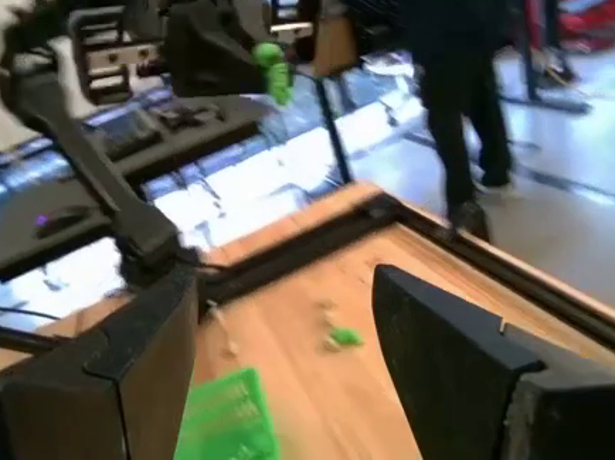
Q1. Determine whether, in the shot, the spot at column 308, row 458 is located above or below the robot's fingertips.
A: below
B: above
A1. A

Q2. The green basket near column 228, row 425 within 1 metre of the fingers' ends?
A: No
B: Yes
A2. B

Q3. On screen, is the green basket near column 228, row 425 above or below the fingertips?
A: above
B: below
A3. B

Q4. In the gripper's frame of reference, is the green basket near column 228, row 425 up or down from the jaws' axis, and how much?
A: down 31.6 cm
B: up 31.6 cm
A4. A

